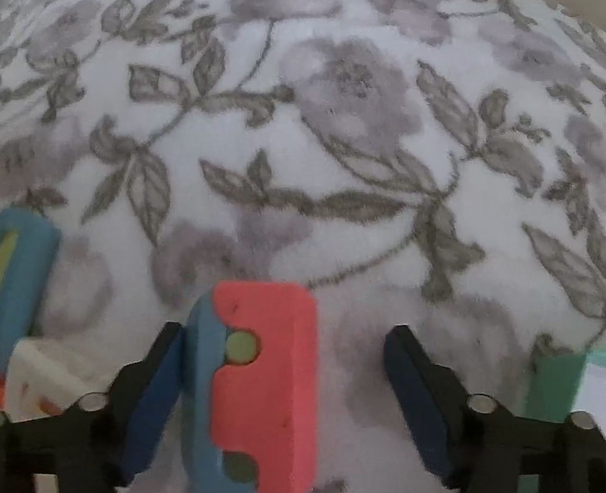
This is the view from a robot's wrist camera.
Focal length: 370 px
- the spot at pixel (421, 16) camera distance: 18.2 cm
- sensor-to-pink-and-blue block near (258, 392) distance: 9.2 cm
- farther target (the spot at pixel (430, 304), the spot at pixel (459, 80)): the spot at pixel (459, 80)
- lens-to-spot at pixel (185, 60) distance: 16.6 cm
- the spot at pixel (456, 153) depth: 14.9 cm
